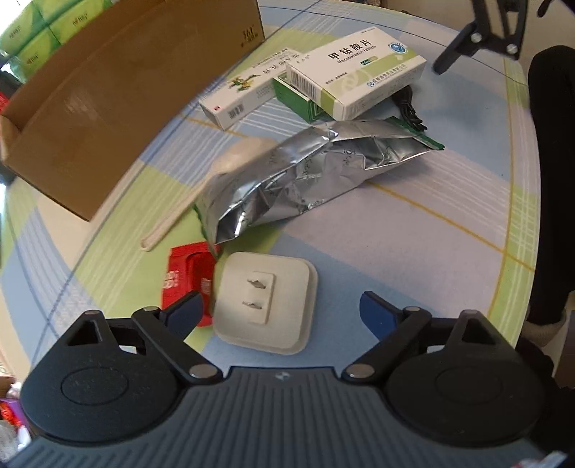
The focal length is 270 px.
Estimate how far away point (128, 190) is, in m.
0.25
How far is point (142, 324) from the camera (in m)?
0.09
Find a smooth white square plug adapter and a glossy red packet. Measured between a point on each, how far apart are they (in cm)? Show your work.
Smooth white square plug adapter: at (266, 300), depth ≈ 15.2 cm
Glossy red packet: at (183, 273), depth ≈ 17.7 cm
Offset in the image plane ≈ 6.1 cm
Depth offset = 17.7 − 15.2 = 2.5 cm
Distance = √(offset in the image plane² + depth offset²) = √(6.1² + 2.5²) = 6.6 cm
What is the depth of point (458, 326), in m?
0.08
